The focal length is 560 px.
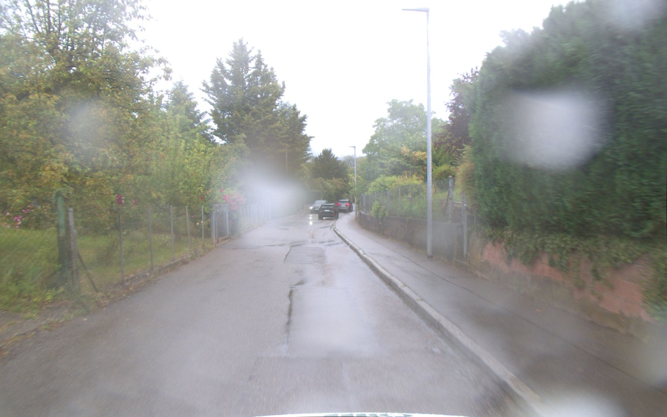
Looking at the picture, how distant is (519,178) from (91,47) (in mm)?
6719

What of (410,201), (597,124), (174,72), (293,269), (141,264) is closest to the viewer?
(597,124)

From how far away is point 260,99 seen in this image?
62041 mm

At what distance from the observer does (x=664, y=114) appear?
4857 millimetres

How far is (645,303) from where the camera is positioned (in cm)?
560

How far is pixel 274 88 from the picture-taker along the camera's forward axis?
2337 inches

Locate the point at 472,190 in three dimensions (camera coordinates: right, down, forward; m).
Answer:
(2.57, -0.26, 10.82)

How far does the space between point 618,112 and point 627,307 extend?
6.57 feet

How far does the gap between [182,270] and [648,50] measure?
35.5ft

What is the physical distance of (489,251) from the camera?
1056 cm

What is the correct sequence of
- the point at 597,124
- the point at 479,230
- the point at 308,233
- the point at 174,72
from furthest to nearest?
the point at 308,233, the point at 479,230, the point at 174,72, the point at 597,124

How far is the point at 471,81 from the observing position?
10.1 m

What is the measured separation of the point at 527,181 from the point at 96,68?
6.54 m

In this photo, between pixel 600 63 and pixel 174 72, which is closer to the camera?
pixel 600 63

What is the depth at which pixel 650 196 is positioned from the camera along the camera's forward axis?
5377 mm

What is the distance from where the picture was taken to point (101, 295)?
26.9 feet

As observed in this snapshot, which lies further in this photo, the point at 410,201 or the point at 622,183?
the point at 410,201

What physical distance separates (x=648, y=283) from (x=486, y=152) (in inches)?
175

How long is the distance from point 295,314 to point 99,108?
517 cm

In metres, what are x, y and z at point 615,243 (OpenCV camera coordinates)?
(3.06, 0.40, 6.20)

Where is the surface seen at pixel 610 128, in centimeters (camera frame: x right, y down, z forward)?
(276, -74, 571)

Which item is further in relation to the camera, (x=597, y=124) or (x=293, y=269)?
(x=293, y=269)

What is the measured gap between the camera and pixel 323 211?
171ft
